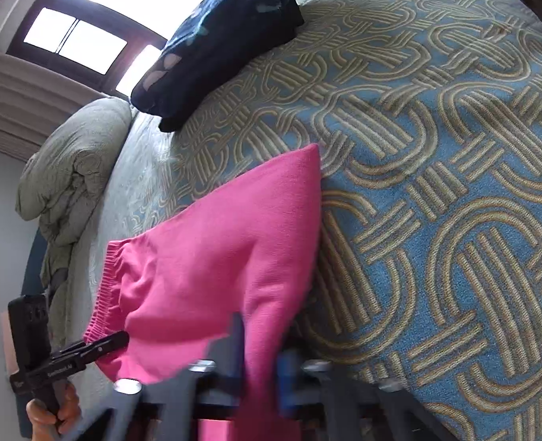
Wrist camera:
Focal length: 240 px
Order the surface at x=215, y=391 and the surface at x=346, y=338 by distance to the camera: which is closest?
the surface at x=215, y=391
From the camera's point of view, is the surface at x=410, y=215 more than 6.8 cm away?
yes
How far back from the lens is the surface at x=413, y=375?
around 7.2 cm
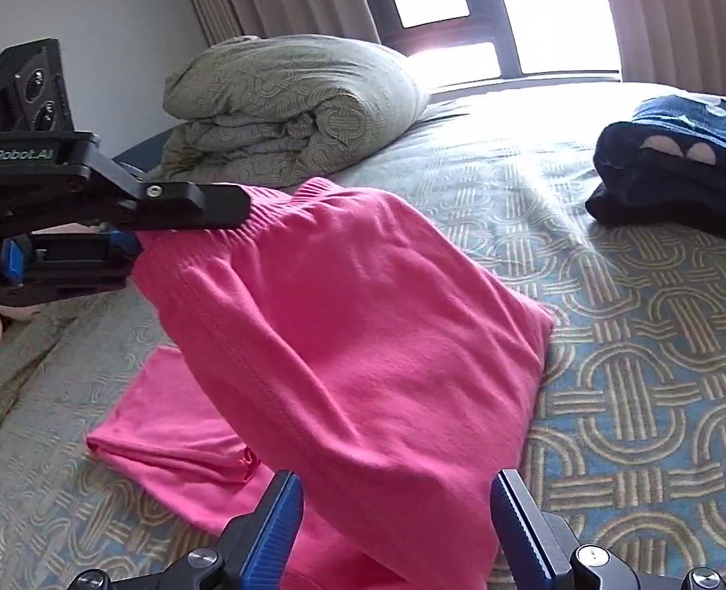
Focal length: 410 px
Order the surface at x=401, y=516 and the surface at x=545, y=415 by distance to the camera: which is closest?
the surface at x=401, y=516
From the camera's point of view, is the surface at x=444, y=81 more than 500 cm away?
no
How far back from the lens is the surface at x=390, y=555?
around 11.9 cm
